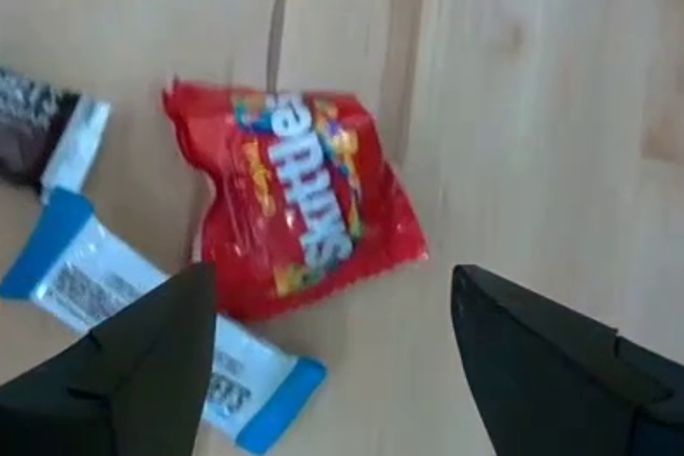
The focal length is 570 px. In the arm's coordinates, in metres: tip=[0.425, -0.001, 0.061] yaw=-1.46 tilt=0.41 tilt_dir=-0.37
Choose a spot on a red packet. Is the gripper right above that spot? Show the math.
Red packet: at (296, 202)
Going straight down, the gripper lands at: (291, 262)
Gap right in the image ≈ 0.000 m
Gap up in the image ≈ 0.016 m
Image right, in the arm's axes = (cos(yaw), sin(yaw)) = (cos(-1.46), sin(-1.46)) = (0.111, -0.994)
Image up, in the arm's axes = (-sin(yaw), cos(yaw)) = (0.994, 0.111)
Move = gap right × image right + gap up × image up = 0.000 × (0.111, -0.994) + 0.016 × (0.994, 0.111) = (0.016, 0.002) m
New position = tip + move = (0.425, -0.001) + (0.016, 0.002) = (0.441, 0.001) m
Length of the move = √(0.016² + 0.002²) = 0.016 m
Lined up (within 0.02 m)? 0.016 < 0.02, so yes
